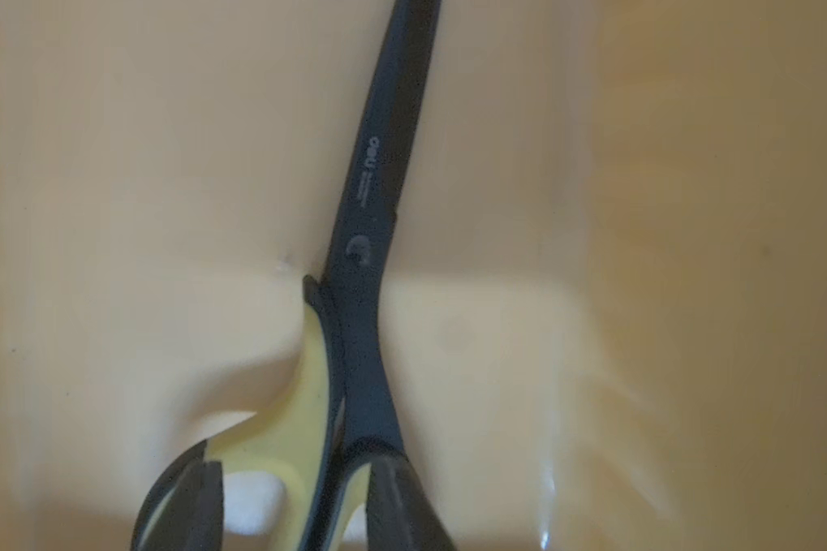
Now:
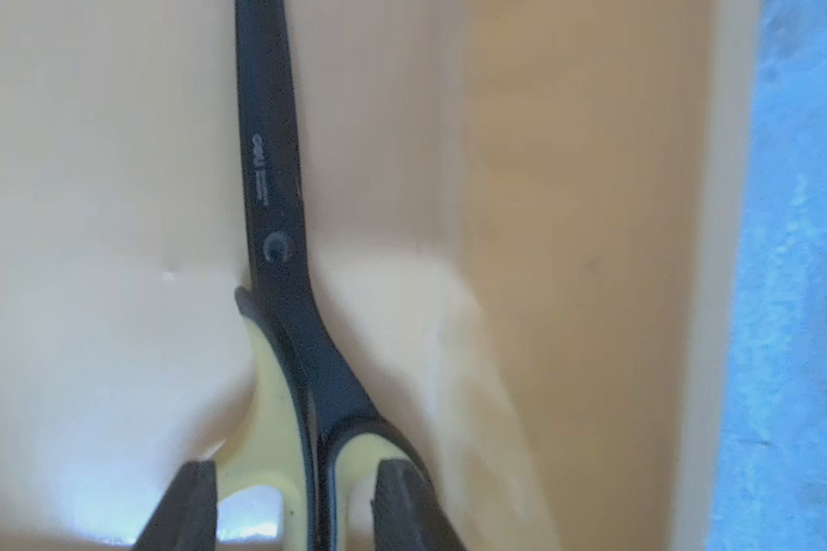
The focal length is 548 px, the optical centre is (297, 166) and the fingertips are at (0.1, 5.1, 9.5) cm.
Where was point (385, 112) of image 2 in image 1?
[499, 110]
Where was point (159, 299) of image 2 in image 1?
[257, 292]
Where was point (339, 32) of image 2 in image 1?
[459, 30]
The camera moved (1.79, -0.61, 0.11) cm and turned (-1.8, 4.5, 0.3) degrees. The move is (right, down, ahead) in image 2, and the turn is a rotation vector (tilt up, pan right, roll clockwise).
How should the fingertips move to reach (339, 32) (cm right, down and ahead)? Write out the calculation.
In image 1: (459, 30)
Lens distortion: small
With the camera's turn undone = (459, 30) rotated by (1.8, -4.5, -0.3) degrees = (414, 14)
Disparity in x = 414 − 339 = 75 px
Pixels from centre = 414 − 297 = 117 px
Depth = (focal length × move right − pixels from centre × move ahead) / disparity = (548 × 1.79 − 117 × 0.11) / 75 = (980.92 − 12.87) / 75 = 968.05 / 75 = 12.9 cm
Right of the camera ≈ 1.0 cm
Down from the camera ≈ -2.9 cm
From the fingertips = (right, down, depth) − fingertips = (1.0, -2.9, 12.9) − (0.1, 5.1, 9.5) = (0.9, -8.0, 3.4) cm
If I closed now, would that point be between the fingertips? no
